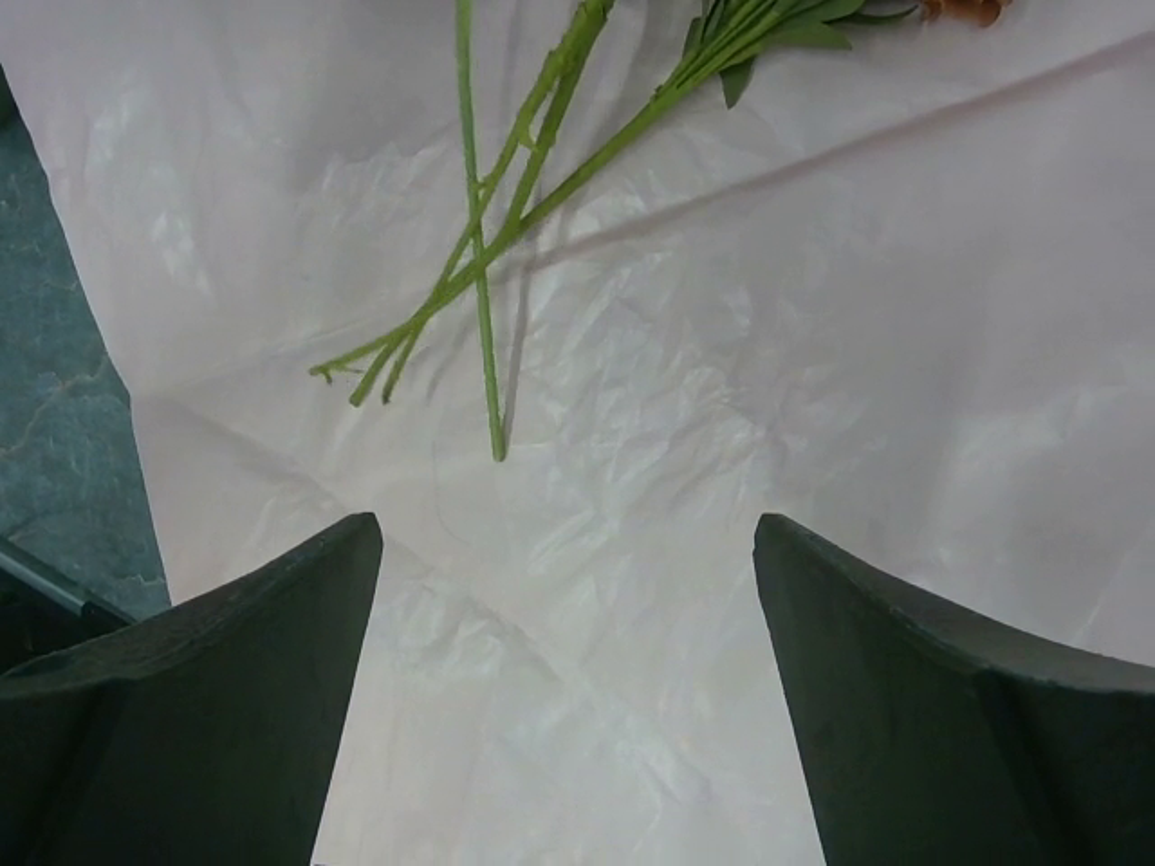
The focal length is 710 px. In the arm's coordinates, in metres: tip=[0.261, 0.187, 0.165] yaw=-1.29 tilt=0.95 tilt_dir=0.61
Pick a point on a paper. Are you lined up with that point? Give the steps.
Paper: pixel (852, 305)
Going straight down, the gripper lands at: (718, 490)
Gap right in the picture ≈ 0.052 m
Gap up in the picture ≈ 0.069 m
Picture right, in the arm's axes = (cos(yaw), sin(yaw)) = (cos(-1.29), sin(-1.29)) = (0.277, -0.961)
Picture up, in the arm's axes = (-sin(yaw), cos(yaw)) = (0.961, 0.277)
Move = gap right * picture right + gap up * picture up = 0.052 * (0.277, -0.961) + 0.069 * (0.961, 0.277) = (0.081, -0.031) m
Goal = tip + move = (0.261, 0.187) + (0.081, -0.031) = (0.342, 0.156) m
Length of the move = sqrt(0.081^2 + (-0.031)^2) = 0.087 m
Lined up (within 0.02 m)? 0.087 >= 0.02, so no
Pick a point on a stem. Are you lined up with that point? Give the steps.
Stem: pixel (482, 287)
Going straight down, the gripper lands at: (718, 490)
Gap right in the picture ≈ -0.108 m
Gap up in the picture ≈ 0.091 m
Picture right, in the arm's axes = (cos(yaw), sin(yaw)) = (cos(-1.29), sin(-1.29)) = (0.277, -0.961)
Picture up, in the arm's axes = (-sin(yaw), cos(yaw)) = (0.961, 0.277)
Move = gap right * picture right + gap up * picture up = -0.108 * (0.277, -0.961) + 0.091 * (0.961, 0.277) = (0.058, 0.129) m
Goal = tip + move = (0.261, 0.187) + (0.058, 0.129) = (0.319, 0.316) m
Length of the move = sqrt(0.058^2 + 0.129^2) = 0.141 m
Lined up (within 0.02 m)? 0.141 >= 0.02, so no
